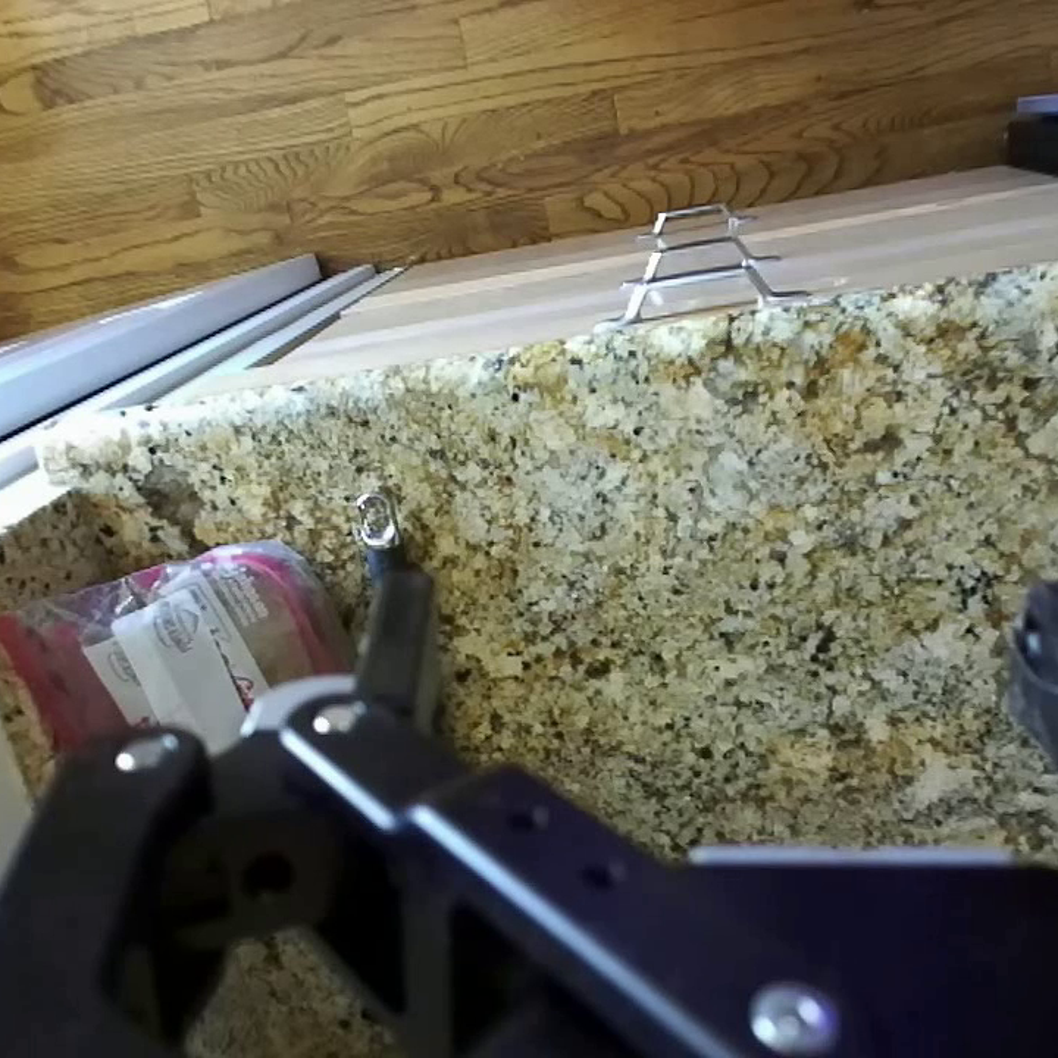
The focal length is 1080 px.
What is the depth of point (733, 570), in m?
0.608
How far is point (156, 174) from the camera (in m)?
1.627
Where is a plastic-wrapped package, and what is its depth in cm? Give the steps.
Position in the image: (155, 648)
Endpoints: (33, 704), (334, 612)
Size in the image = √((334 − 33)² + (704 − 612)²) = 315 px
Real size ≈ 17.2 cm
Distance = focal length × real size ÷ size in the image = 1080 × 17.2 ÷ 315 = 59.0 cm
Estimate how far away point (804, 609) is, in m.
0.610
